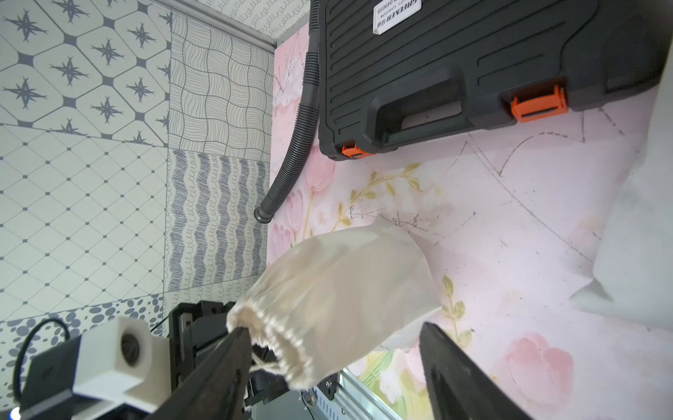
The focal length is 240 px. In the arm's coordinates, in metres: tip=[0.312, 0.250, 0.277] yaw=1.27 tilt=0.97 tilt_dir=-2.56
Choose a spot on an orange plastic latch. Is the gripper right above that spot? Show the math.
Orange plastic latch: pixel (550, 105)
Spot straight below the gripper: (508, 267)
Offset right in the picture ≈ 0.051 m
Offset up in the picture ≈ 0.140 m
Picture right, in the arm's axes = (cos(yaw), sin(yaw)) = (cos(1.27), sin(1.27)) = (0.296, 0.955)
Picture up, in the arm's axes = (-sin(yaw), cos(yaw)) = (-0.955, 0.296)
Move = offset right × picture right + offset up × picture up = 0.051 × (0.296, 0.955) + 0.140 × (-0.955, 0.296) = (-0.119, 0.090) m
Goal = tip + move = (0.312, 0.250) + (-0.119, 0.090) = (0.193, 0.340) m
Distance to move = √((-0.119)² + 0.090²) = 0.149 m
Lined up (within 0.02 m)? 0.149 ≥ 0.02, so no
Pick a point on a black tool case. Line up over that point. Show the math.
Black tool case: pixel (480, 58)
Spot straight below the gripper: (508, 267)
Offset right in the picture ≈ 0.007 m (measured parallel to the ground, though from here the point appears left of the landing spot)
Offset up in the picture ≈ 0.191 m
Picture right, in the arm's axes = (cos(yaw), sin(yaw)) = (cos(1.27), sin(1.27)) = (0.296, 0.955)
Picture up, in the arm's axes = (-sin(yaw), cos(yaw)) = (-0.955, 0.296)
Move = offset right × picture right + offset up × picture up = 0.007 × (0.296, 0.955) + 0.191 × (-0.955, 0.296) = (-0.180, 0.063) m
Goal = tip + move = (0.312, 0.250) + (-0.180, 0.063) = (0.132, 0.313) m
Distance to move = √((-0.180)² + 0.063²) = 0.191 m
Already lined up (within 0.02 m)? 0.191 ≥ 0.02, so no
